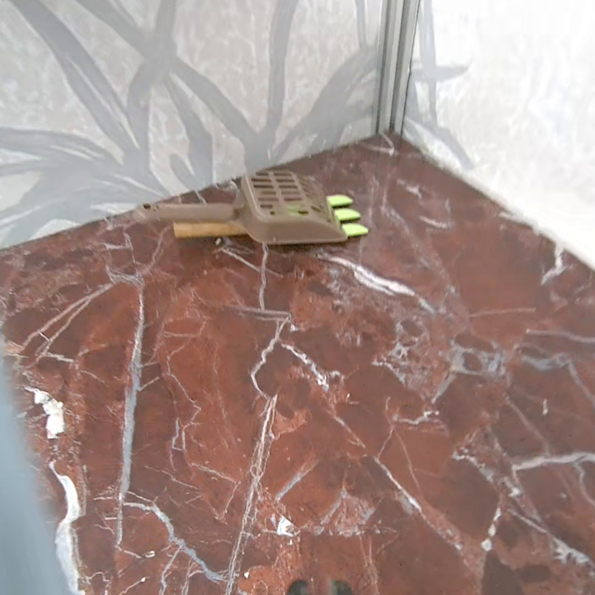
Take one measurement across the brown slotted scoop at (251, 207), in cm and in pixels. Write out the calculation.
Actual size ≈ 21.2 cm
Edges: (140, 207), (347, 207)
Apparent size = 347 − 140 = 207 px
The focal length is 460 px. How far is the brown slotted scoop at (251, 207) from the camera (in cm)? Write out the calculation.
Distance from the camera = focal length × actual size / apparent size = 460 × 21.2 / 207 = 47.1 cm
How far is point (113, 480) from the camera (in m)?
0.301
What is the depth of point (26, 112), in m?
0.442
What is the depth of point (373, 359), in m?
0.365
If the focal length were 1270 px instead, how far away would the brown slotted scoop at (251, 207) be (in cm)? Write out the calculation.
Distance from the camera = focal length × actual size / apparent size = 1270 × 21.2 / 207 = 130.1 cm
